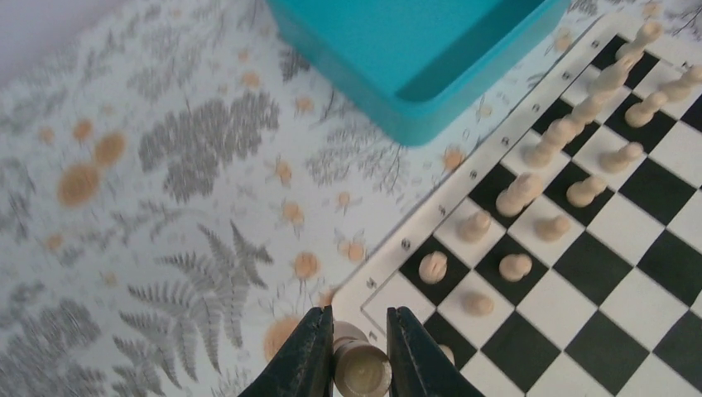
(1) How much distance separates the camera from point 589,136?
Solution: 10 inches.
(2) What's the distance to point 381,355 from the camera position?
Solution: 3 inches.
(3) What is the direct line distance between point 592,335 and point 381,355?
Solution: 8 inches.
(4) What's the range from the camera to point 593,147?
Solution: 10 inches.
